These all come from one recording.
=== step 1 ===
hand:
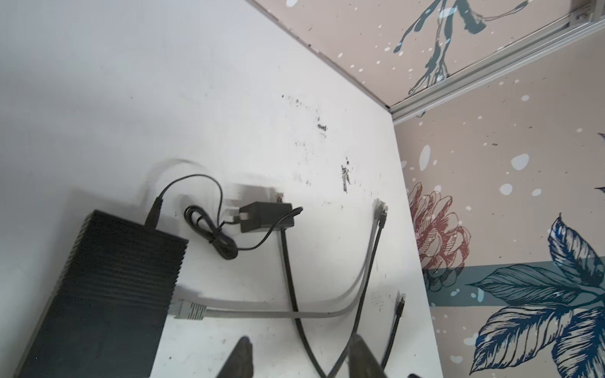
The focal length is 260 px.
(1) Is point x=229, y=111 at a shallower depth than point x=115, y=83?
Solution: No.
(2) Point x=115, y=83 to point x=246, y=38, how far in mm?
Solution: 195 millimetres.
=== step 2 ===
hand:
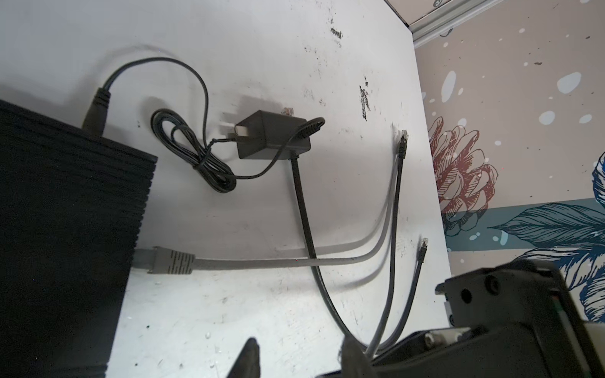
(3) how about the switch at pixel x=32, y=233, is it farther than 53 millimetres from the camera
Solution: Yes.
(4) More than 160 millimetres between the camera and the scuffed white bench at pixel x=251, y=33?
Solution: Yes.
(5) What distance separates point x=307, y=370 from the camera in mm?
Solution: 217 millimetres.
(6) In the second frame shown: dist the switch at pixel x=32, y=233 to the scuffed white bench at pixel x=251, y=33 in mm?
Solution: 208 millimetres.
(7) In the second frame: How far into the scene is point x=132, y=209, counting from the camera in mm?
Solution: 121 millimetres.
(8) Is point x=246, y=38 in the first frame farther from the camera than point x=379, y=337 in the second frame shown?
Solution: Yes.
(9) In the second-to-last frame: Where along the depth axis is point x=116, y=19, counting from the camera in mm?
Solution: 236 millimetres.
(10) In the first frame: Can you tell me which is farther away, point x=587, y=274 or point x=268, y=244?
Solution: Point x=587, y=274.
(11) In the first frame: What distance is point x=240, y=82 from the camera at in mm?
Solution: 332 millimetres.
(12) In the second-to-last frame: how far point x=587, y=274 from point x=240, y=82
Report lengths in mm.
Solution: 690 millimetres.
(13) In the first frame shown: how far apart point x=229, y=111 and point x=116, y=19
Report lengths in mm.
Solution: 123 millimetres.
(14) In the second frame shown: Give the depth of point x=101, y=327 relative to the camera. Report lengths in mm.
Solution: 105 millimetres.
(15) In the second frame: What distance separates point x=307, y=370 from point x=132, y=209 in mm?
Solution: 187 millimetres.
